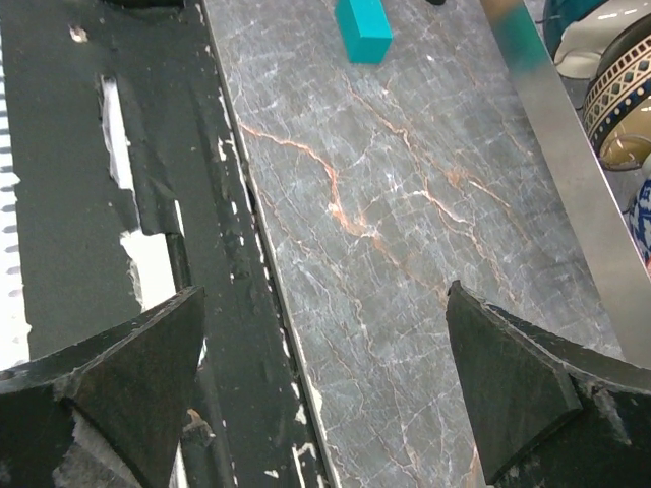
Input: What's the z-distance of point (x=379, y=347) from the camera? In inches, please.
Output: about 9.4 inches
Input: How far off is point (x=307, y=279) from whoever took this picture? In inches, please.
Output: about 9.6 inches
Input: Where along the depth axis is point (x=135, y=249), counting from the camera? In inches, please.
Output: about 8.7 inches
Input: Give me the range from the camera to point (x=412, y=297). In inches, please.
Output: about 10.1 inches
Input: Where along the depth axis is point (x=361, y=93), counting from the camera? In inches, please.
Output: about 12.0 inches
Input: What is the distance between the camera and point (x=94, y=225)? In inches, please.
Output: about 8.6 inches
